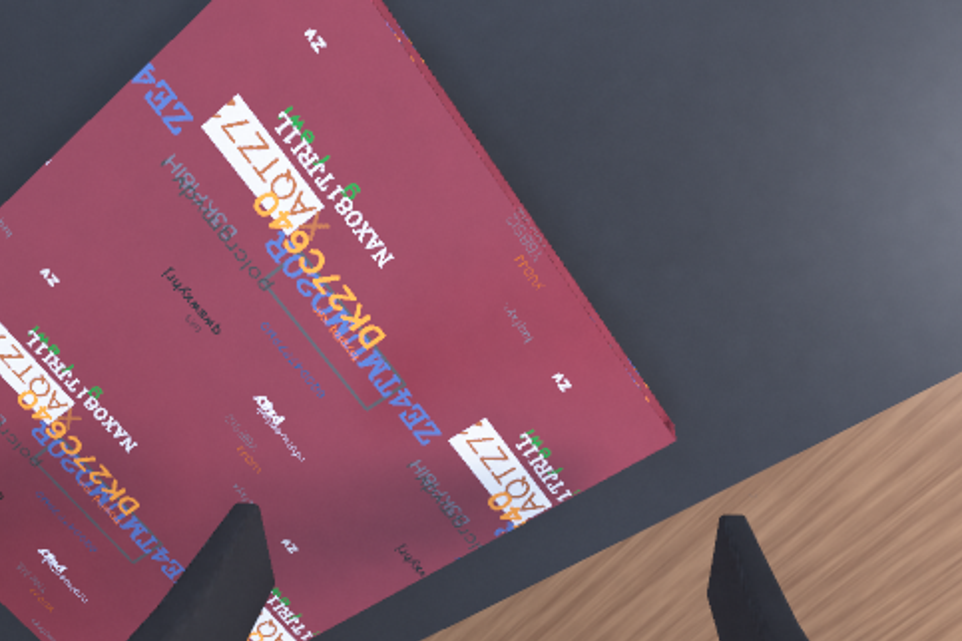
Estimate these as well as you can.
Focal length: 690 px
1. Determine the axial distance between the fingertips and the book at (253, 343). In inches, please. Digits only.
1.7
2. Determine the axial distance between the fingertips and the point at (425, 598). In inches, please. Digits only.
1.6
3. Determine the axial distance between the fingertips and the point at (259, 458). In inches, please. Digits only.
1.6
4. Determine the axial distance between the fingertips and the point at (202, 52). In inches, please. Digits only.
2.0
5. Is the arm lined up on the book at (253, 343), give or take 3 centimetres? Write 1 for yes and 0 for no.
0
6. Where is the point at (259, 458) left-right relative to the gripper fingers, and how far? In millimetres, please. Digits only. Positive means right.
-63
